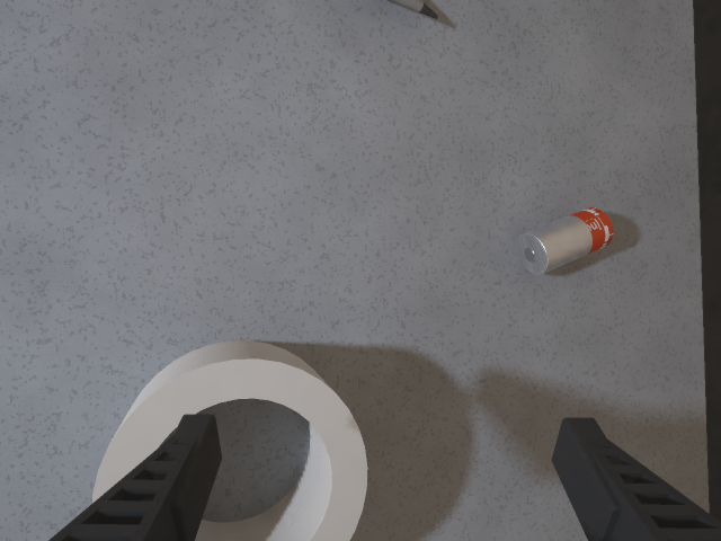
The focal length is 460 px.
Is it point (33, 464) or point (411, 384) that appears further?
point (411, 384)

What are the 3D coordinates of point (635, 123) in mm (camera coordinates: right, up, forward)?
(185, 99, 309)

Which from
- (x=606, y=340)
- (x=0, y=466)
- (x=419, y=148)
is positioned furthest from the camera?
(x=606, y=340)

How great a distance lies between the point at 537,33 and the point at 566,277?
0.502 ft

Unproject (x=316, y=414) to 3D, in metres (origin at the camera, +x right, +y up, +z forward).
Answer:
(-0.019, -0.061, 0.197)

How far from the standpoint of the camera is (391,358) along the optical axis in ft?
0.849

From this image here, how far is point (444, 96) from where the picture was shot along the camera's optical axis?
26.6cm

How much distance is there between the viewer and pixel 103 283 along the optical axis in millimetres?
215

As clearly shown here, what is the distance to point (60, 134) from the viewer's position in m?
0.209

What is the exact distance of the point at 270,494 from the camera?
0.239m

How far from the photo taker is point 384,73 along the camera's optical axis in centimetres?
25.5

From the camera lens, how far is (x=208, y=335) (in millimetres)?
229

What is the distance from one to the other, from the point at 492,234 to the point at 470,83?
3.53 inches

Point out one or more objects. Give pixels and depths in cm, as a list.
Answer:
- battery (564, 240): 26.2 cm

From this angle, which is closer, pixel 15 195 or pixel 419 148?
pixel 15 195

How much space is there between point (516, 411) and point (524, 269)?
88 millimetres

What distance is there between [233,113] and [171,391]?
0.448ft

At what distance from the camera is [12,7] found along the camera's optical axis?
20.3 cm
